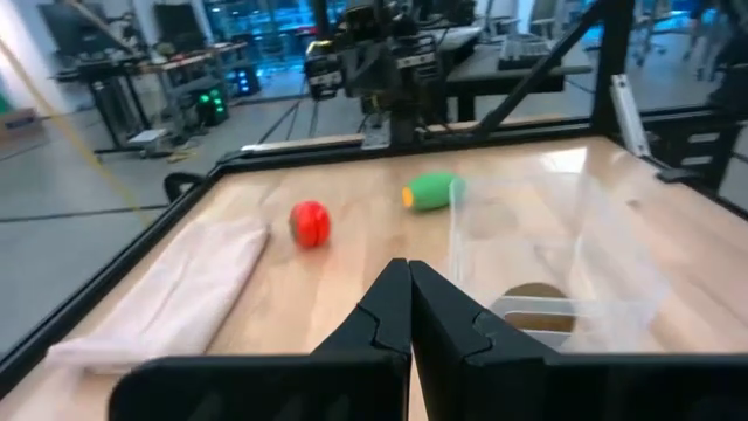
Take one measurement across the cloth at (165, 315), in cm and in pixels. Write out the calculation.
Real size ≈ 22.8 cm
Endpoints: (102, 372), (266, 226)
Size in pixels = √((266 - 102)² + (372 - 226)²) = 220 px
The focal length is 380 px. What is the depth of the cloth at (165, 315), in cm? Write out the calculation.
Distance = focal length · real size / size in pixels = 380 · 22.8 / 220 = 39.4 cm
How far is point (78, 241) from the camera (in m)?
2.38
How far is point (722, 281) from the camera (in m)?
0.33
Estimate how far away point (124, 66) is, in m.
3.61
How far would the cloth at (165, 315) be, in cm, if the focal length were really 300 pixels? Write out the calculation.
Distance = focal length · real size / size in pixels = 300 · 22.8 / 220 = 31.1 cm
